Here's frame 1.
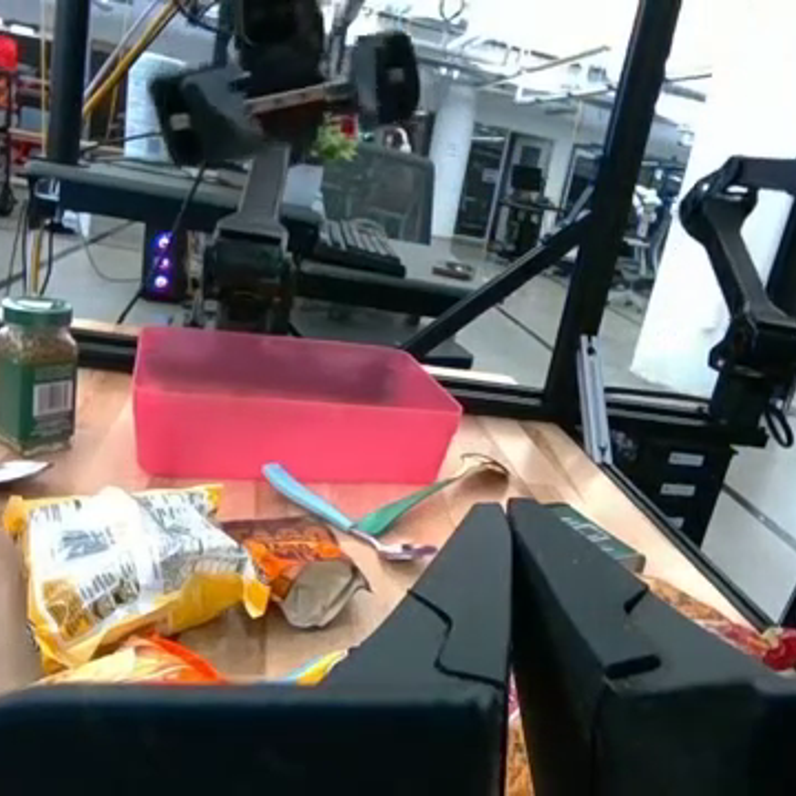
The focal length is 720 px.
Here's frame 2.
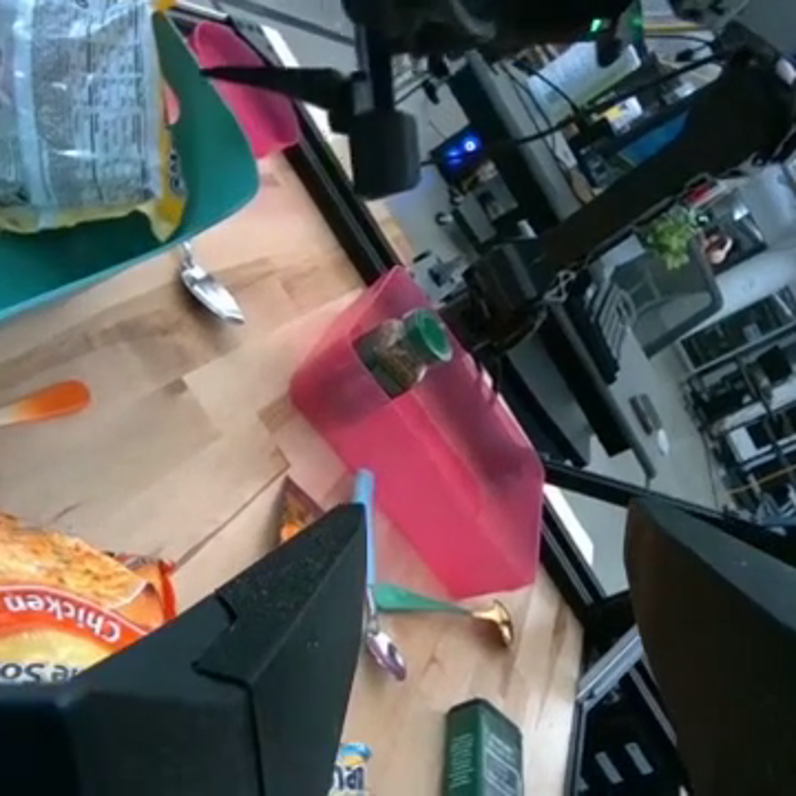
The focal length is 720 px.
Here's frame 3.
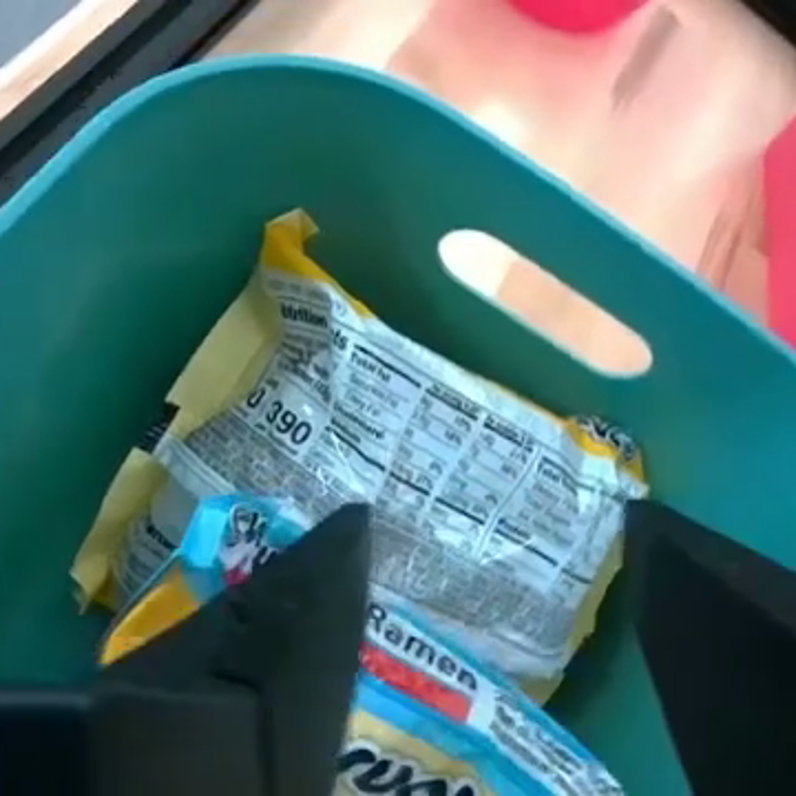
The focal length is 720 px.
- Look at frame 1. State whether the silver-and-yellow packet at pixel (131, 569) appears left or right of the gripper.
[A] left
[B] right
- [A] left
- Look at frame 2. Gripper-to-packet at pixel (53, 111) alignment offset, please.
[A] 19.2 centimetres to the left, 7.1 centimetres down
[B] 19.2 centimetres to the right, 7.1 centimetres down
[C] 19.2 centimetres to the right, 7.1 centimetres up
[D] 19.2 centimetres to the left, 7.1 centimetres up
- [D] 19.2 centimetres to the left, 7.1 centimetres up
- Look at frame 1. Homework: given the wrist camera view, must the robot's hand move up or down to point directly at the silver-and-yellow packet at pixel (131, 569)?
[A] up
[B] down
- [B] down
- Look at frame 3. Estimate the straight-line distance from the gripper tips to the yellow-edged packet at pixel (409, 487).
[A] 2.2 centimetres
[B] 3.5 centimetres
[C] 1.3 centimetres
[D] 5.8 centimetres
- [D] 5.8 centimetres
